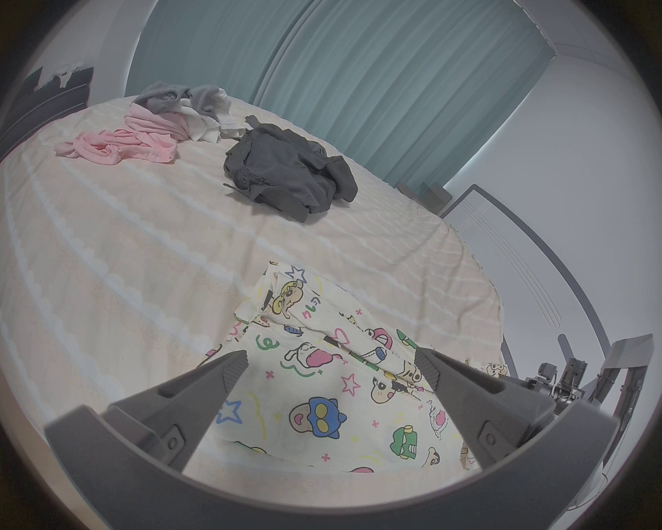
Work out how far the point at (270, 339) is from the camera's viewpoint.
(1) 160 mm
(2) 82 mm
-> (1) 160 mm
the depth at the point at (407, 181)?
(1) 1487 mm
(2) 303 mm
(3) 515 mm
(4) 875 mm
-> (1) 1487 mm
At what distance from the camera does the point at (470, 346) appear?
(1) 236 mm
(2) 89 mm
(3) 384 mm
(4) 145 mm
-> (3) 384 mm
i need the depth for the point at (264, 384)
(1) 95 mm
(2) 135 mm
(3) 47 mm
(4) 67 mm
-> (2) 135 mm
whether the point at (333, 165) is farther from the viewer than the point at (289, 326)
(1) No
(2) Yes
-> (2) Yes
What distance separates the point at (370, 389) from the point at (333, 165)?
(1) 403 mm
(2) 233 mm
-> (1) 403 mm
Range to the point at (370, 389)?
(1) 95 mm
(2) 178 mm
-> (2) 178 mm
